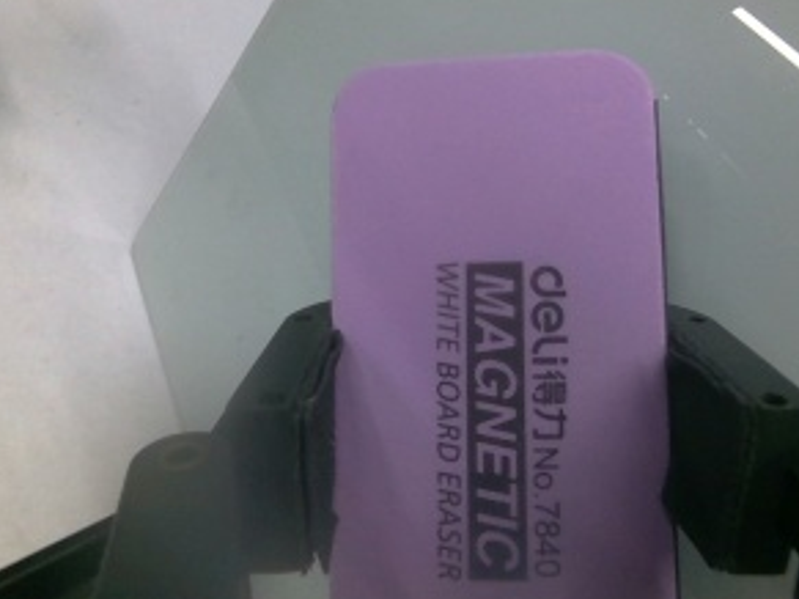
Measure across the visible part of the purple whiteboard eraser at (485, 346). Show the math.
Actual span ≈ 4.6 cm
Edge pixels: (344, 346), (663, 346)
Apparent span = 663 − 344 = 319 px
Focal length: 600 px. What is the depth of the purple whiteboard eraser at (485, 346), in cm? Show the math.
Depth = focal length × actual span / apparent span = 600 × 4.6 / 319 = 8.7 cm
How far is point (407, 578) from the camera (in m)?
0.087
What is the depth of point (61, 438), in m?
0.196
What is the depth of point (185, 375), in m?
0.212
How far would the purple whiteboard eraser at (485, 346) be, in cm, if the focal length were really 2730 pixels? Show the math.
Depth = focal length × actual span / apparent span = 2730 × 4.6 / 319 = 39.4 cm
